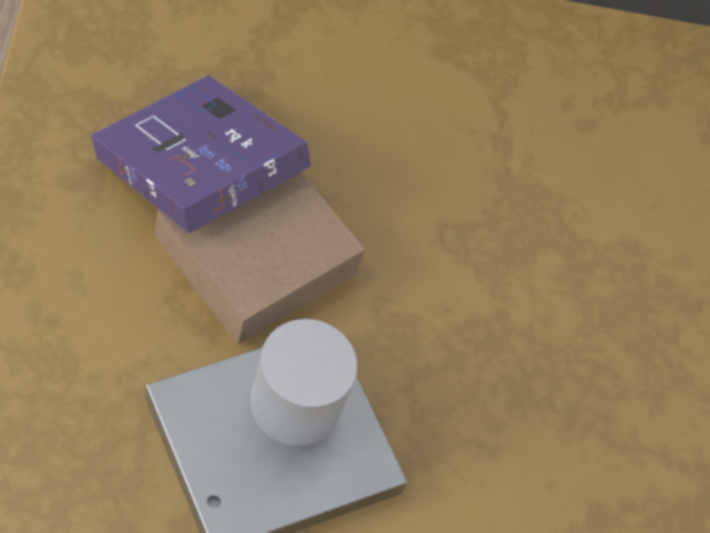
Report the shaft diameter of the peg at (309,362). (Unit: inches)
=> 1.7 inches
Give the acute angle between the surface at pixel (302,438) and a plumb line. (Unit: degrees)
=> 0°
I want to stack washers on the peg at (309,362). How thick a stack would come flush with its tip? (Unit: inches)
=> 1.8 inches
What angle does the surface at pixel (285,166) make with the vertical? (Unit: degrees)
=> 25°
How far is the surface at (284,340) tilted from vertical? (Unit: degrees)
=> 90°
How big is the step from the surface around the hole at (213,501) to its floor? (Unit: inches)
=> 0.2 inches
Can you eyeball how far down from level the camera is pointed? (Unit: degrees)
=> 59°
